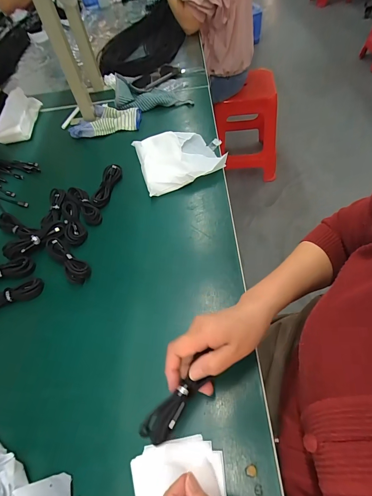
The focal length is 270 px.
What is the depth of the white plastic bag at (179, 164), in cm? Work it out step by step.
Opposite edges: (144, 181), (226, 153)
Real size ≈ 18.9 cm
Size in the image = √((226 − 144)² + (181 − 153)²) = 87 px
Depth = focal length × real size / size in the image = 270 × 18.9 / 87 = 58.7 cm
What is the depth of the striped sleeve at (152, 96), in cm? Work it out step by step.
Opposite edges: (114, 90), (193, 101)
Real size ≈ 22.0 cm
Size in the image = √((193 − 114)² + (101 − 90)²) = 80 px
Depth = focal length × real size / size in the image = 270 × 22.0 / 80 = 74.2 cm
